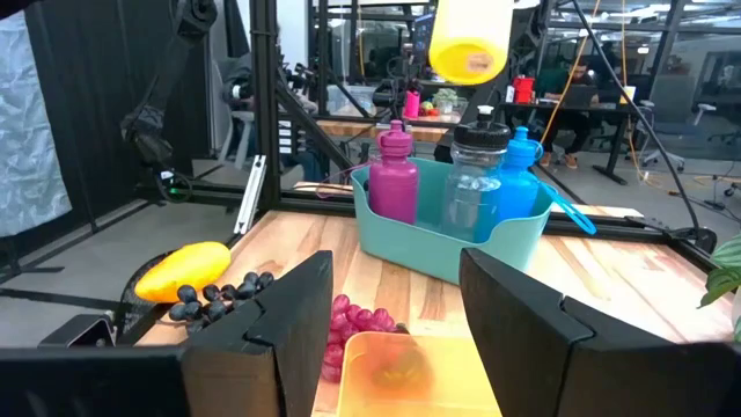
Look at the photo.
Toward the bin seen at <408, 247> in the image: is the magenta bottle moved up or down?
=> Down
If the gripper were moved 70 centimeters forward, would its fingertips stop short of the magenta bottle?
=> No
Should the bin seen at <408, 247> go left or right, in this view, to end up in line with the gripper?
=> Left
